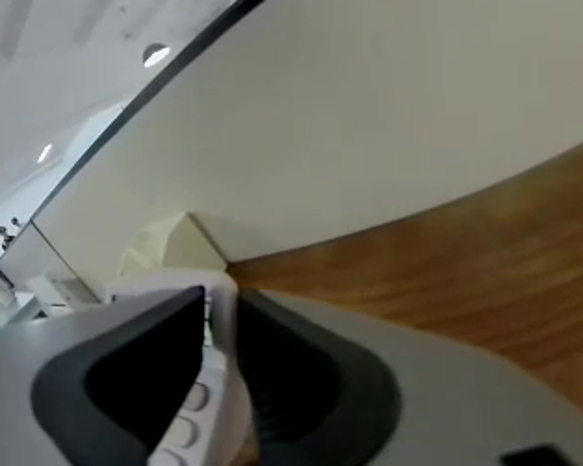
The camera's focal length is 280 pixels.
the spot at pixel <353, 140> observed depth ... 0.252 m.
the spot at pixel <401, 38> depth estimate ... 0.183 m.
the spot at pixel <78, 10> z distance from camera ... 2.301 m.
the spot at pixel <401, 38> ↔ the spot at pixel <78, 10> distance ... 4.600 m.
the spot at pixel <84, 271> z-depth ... 0.663 m.
